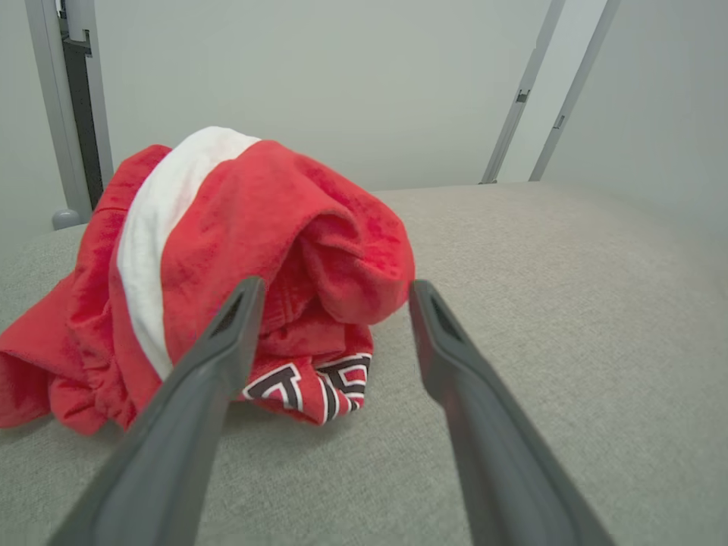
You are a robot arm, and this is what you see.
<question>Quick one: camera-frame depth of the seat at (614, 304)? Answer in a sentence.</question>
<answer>Measured from the camera, the seat at (614, 304) is 375 millimeters away.</answer>
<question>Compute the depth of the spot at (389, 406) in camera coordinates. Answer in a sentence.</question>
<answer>The range from the camera to the spot at (389, 406) is 223 millimeters.</answer>
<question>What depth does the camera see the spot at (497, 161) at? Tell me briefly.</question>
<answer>The camera depth at the spot at (497, 161) is 1139 millimeters.</answer>
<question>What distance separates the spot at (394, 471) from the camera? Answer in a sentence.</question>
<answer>By my estimate, the spot at (394, 471) is 193 millimeters from the camera.</answer>
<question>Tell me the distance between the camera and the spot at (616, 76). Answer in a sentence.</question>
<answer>The estimated depth of the spot at (616, 76) from the camera is 797 millimeters.</answer>
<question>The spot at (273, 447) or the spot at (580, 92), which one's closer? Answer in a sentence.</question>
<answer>Of the spot at (580, 92) and the spot at (273, 447), nearest the camera position is the spot at (273, 447).</answer>
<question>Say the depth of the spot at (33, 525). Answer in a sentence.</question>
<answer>From the viewpoint of this photo, the spot at (33, 525) is 148 millimeters away.</answer>
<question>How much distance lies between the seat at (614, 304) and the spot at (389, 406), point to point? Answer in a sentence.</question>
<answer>The Euclidean distance from the seat at (614, 304) to the spot at (389, 406) measures 279 millimeters.</answer>
